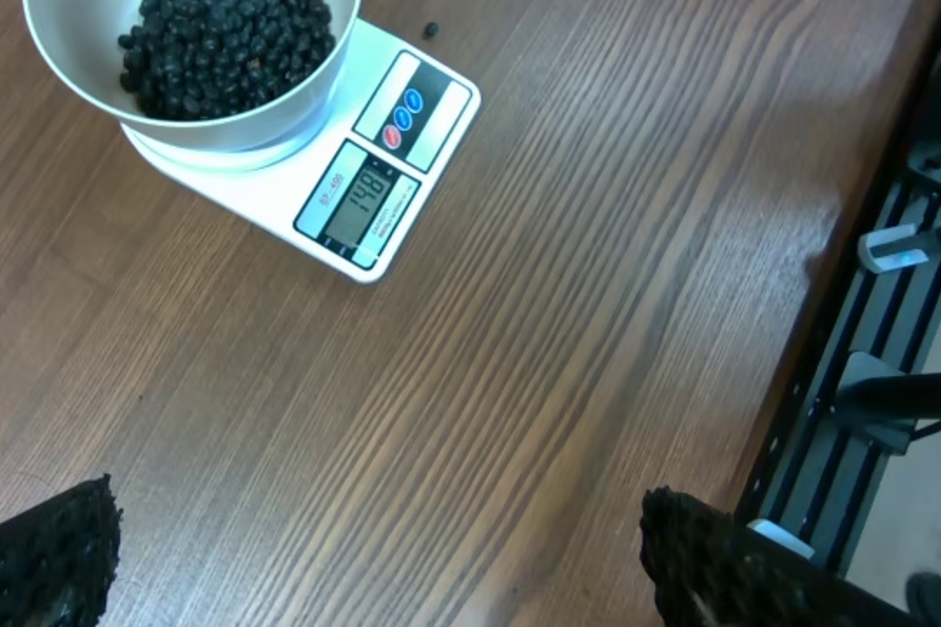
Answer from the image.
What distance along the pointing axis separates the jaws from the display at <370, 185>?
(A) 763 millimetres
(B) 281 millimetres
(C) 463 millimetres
(B)
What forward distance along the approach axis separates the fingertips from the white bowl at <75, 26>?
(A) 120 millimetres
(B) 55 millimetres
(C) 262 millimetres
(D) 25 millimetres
(C)
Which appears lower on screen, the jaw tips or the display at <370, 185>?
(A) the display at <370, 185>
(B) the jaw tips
(B)
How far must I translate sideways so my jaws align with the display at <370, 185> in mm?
15 millimetres left
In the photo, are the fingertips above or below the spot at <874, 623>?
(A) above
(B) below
(A)
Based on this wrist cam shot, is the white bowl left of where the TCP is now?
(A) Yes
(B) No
(A)
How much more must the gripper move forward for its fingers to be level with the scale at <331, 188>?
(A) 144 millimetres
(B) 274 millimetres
(B)
